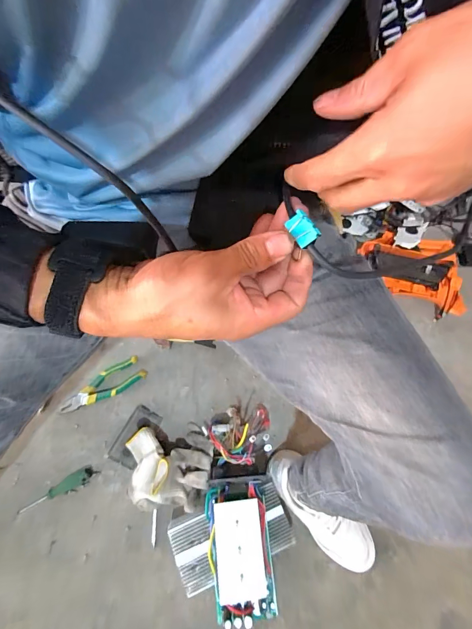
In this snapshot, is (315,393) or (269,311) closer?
(269,311)

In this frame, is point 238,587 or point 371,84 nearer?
point 371,84

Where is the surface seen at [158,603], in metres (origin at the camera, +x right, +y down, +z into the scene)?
(-0.148, 0.555, 0.649)

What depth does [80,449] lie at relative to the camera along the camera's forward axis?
28.87 inches

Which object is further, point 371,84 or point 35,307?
point 35,307

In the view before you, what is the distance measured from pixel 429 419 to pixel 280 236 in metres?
0.206

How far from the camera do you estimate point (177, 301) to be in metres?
0.206

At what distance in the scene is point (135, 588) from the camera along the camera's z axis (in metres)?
0.656

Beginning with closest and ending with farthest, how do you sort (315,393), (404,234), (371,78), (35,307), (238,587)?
(371,78)
(35,307)
(315,393)
(238,587)
(404,234)

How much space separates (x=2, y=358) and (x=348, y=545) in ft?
2.193

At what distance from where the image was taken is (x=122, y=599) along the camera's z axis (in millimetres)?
650

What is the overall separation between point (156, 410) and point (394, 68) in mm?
728

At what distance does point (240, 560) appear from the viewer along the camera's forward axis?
57.9cm

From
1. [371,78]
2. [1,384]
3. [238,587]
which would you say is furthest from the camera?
[238,587]

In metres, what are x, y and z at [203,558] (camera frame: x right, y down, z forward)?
(-0.059, 0.442, 0.613)

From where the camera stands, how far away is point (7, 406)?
0.467 meters

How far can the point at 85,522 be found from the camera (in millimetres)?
694

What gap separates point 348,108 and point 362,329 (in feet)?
0.600

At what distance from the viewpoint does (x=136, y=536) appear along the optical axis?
2.261 ft

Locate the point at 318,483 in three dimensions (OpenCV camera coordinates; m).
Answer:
(0.123, 0.251, 0.503)

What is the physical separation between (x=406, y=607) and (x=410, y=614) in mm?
12

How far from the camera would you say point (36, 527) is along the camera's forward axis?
683 millimetres

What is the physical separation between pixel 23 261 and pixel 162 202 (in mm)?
117
